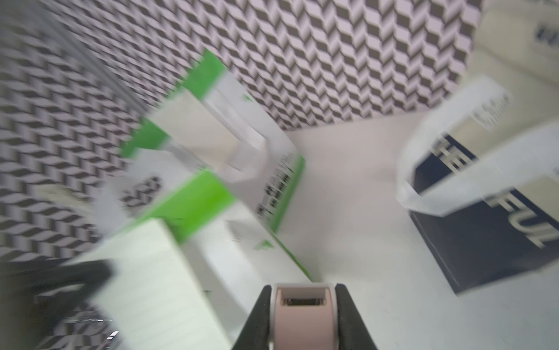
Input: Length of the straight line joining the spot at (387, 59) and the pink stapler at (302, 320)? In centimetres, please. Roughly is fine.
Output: 45 centimetres
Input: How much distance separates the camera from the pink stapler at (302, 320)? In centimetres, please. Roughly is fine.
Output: 7 centimetres
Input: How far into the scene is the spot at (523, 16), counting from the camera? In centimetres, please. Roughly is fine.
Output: 11 centimetres
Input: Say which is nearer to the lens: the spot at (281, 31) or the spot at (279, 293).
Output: the spot at (279, 293)
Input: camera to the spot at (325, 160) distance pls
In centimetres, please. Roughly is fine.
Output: 45 centimetres
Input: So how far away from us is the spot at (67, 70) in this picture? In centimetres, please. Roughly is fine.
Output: 50 centimetres
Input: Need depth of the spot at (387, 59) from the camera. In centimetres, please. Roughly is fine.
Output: 38 centimetres
